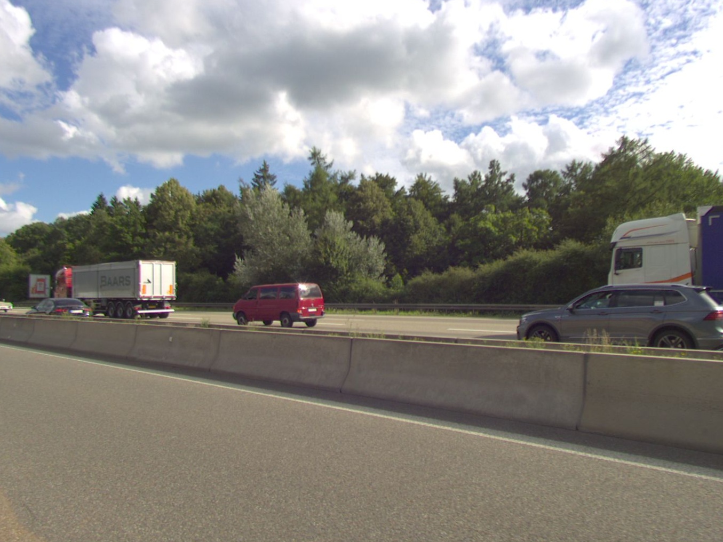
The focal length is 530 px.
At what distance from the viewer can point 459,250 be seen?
54.8 metres

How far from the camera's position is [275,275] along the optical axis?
53.5 metres

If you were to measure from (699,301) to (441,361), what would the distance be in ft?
22.9

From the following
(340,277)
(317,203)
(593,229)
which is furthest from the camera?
(317,203)

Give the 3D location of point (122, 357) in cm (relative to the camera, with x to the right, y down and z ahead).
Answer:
(-562, 198, 1255)

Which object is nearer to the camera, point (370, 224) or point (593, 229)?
point (593, 229)

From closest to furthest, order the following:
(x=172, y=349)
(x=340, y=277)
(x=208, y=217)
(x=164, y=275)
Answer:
(x=172, y=349)
(x=164, y=275)
(x=340, y=277)
(x=208, y=217)

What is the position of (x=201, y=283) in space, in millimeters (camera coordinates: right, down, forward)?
(-18906, 1455, 63219)

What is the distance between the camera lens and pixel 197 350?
35.4 feet

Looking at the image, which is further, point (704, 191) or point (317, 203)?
point (317, 203)

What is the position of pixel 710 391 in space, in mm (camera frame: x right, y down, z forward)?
(3289, 1101, 4950)

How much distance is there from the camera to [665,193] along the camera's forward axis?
47.5m

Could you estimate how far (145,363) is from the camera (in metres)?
11.7

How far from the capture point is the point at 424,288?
41.9 m

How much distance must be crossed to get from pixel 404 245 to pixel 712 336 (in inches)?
1882

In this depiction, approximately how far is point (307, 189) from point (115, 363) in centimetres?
6643

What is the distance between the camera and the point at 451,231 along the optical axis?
61179mm

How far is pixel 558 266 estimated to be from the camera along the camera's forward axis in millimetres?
34136

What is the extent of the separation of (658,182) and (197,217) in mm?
59333

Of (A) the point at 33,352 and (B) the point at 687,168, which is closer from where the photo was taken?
(A) the point at 33,352

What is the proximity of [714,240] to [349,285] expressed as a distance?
34.5m

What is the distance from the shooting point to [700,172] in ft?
171

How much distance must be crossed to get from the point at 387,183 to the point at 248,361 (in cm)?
7162
